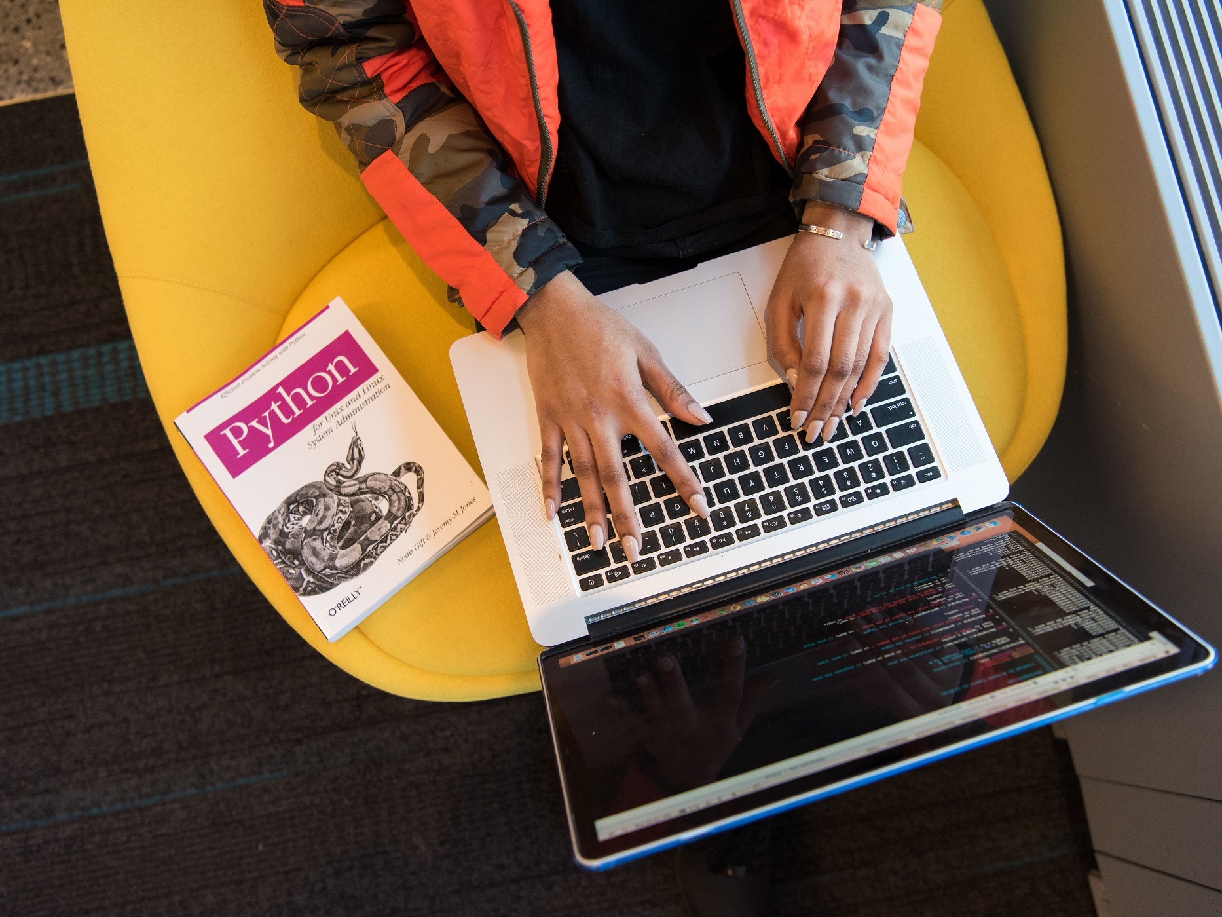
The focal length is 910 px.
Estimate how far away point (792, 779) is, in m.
0.491
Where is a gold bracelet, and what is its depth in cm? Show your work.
Location: (832, 234)
Endpoints: (798, 224), (876, 246)
Size in pixels = √((876 - 798)² + (246 - 224)²) = 81 px
True size ≈ 5.8 cm
Distance = focal length · true size / size in pixels = 910 · 5.8 / 81 = 65.2 cm
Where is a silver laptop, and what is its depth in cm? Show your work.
Location: (793, 582)
Endpoints: (506, 540), (1215, 655)
Size in pixels = √((1215 - 506)² + (655 - 540)²) = 718 px
True size ≈ 45.7 cm
Distance = focal length · true size / size in pixels = 910 · 45.7 / 718 = 57.9 cm
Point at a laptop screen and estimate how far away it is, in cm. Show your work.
Location: (836, 675)
Endpoints: (562, 758), (1129, 592)
Size in pixels = √((1129 - 562)² + (758 - 592)²) = 591 px
True size ≈ 34.3 cm
Distance = focal length · true size / size in pixels = 910 · 34.3 / 591 = 52.8 cm
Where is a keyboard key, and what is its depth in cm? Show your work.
Location: (737, 410)
Endpoints: (674, 431), (788, 392)
Size in pixels = √((788 - 674)² + (431 - 392)²) = 120 px
True size ≈ 8.3 cm
Distance = focal length · true size / size in pixels = 910 · 8.3 / 120 = 62.9 cm
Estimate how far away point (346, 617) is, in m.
0.654
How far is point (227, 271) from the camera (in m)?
0.688
